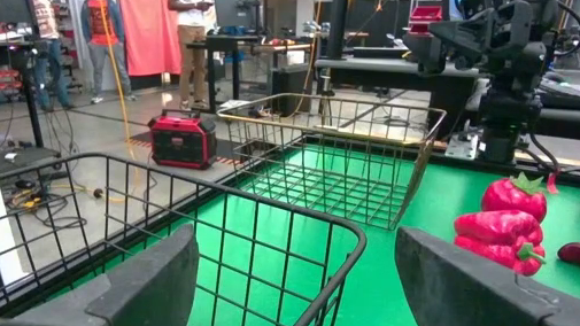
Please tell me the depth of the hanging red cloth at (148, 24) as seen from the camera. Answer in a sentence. The hanging red cloth at (148, 24) appears at a camera distance of 5.10 m.
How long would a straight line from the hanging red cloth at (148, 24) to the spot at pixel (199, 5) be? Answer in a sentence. The distance separating the hanging red cloth at (148, 24) and the spot at pixel (199, 5) is roughly 1.21 m.
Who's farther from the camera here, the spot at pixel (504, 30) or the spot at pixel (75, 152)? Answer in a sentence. Between the spot at pixel (75, 152) and the spot at pixel (504, 30), the one that lies farther from the camera is the spot at pixel (75, 152).
